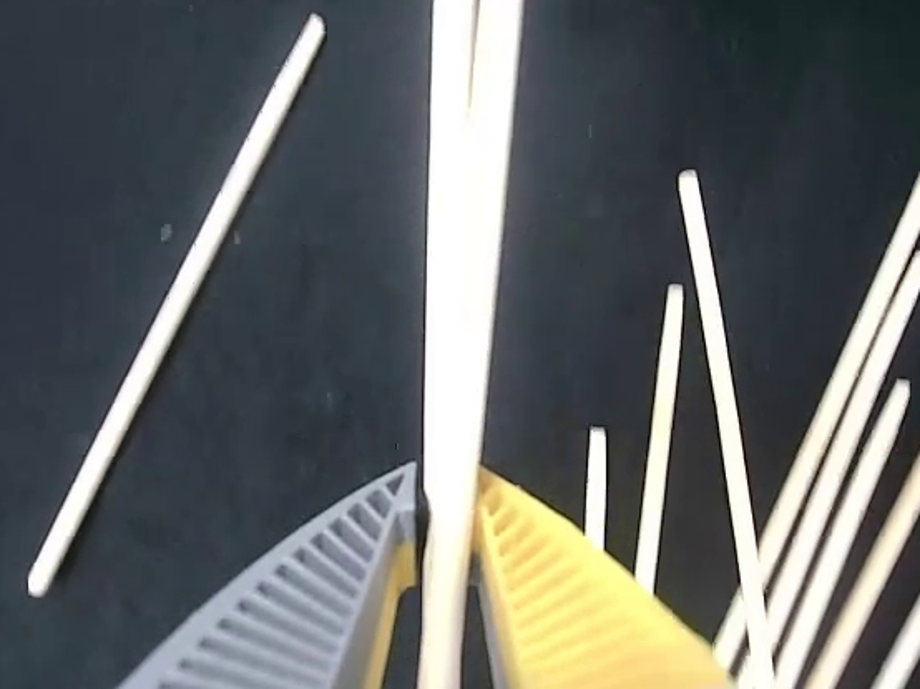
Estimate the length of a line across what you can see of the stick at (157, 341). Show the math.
Real size ≈ 19.4 cm
Edge pixels: (32, 593), (319, 18)
Size in pixels = √((319 − 32)² + (593 − 18)²) = 643 px
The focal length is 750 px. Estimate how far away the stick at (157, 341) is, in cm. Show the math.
Depth = focal length × real size ÷ size in pixels = 750 × 19.4 ÷ 643 = 22.6 cm
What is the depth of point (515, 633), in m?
0.10
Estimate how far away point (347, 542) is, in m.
0.11
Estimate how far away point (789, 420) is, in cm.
22.3
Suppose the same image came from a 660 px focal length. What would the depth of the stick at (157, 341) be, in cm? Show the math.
Depth = focal length × real size ÷ size in pixels = 660 × 19.4 ÷ 643 = 19.9 cm
